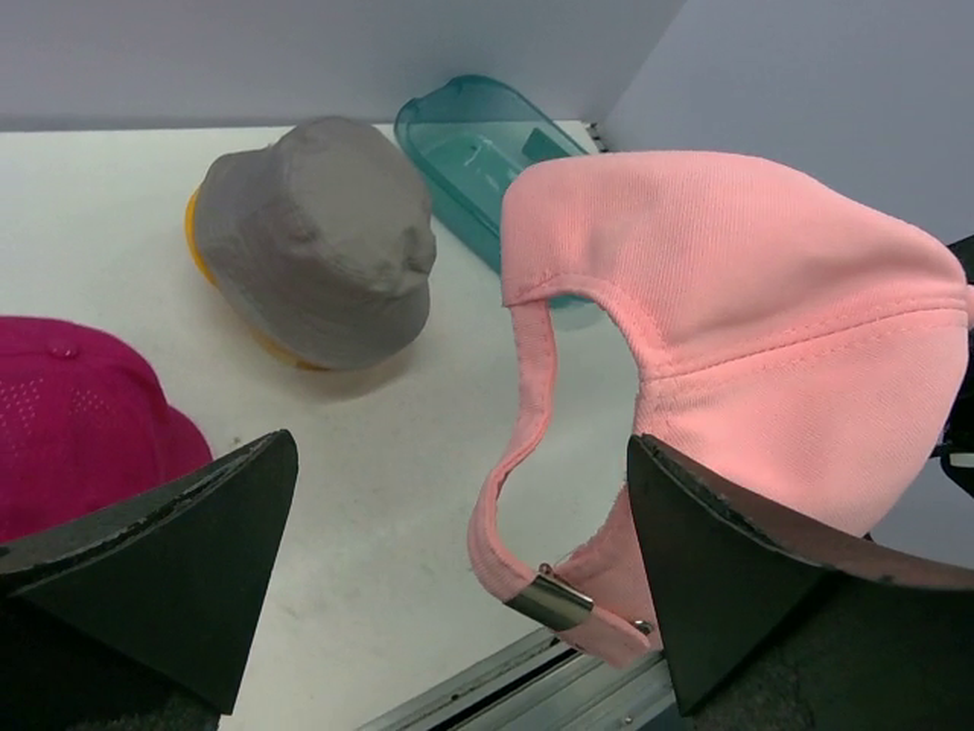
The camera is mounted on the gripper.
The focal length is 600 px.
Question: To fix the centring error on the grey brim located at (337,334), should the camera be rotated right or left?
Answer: Left.

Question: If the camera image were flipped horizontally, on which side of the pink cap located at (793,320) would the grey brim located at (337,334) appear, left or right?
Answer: Right.

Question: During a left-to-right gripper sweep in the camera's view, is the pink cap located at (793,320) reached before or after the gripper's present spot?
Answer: After.

